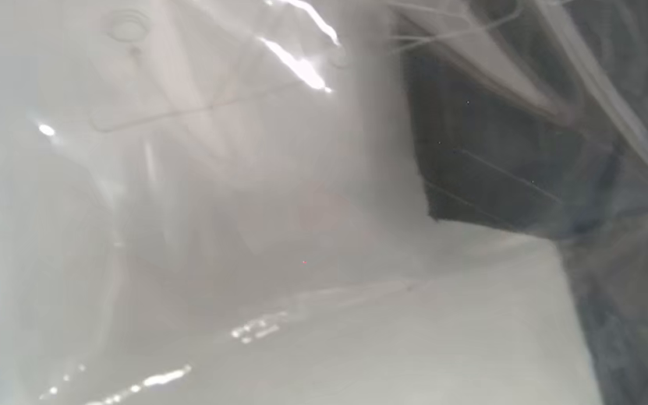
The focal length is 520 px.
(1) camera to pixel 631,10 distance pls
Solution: It's roughly 151 mm from the lens.
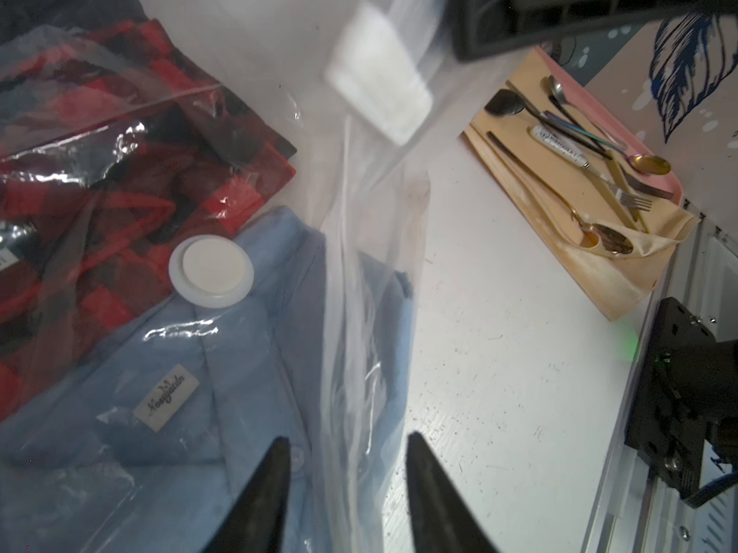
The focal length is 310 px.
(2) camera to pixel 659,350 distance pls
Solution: It's roughly 360 mm from the lens.
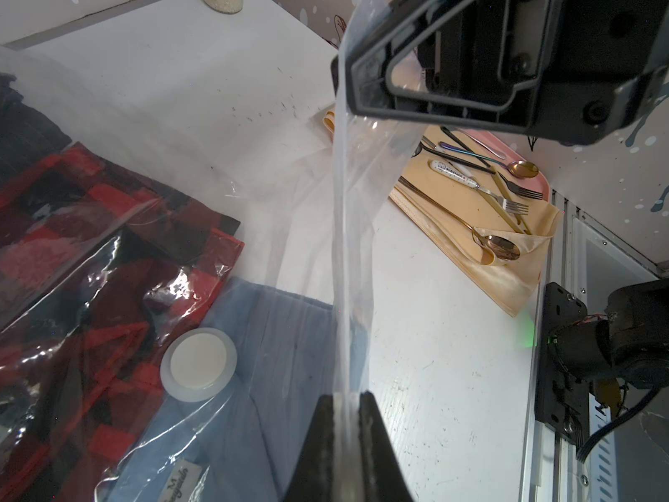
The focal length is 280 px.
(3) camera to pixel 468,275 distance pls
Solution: It's roughly 391 mm from the lens.
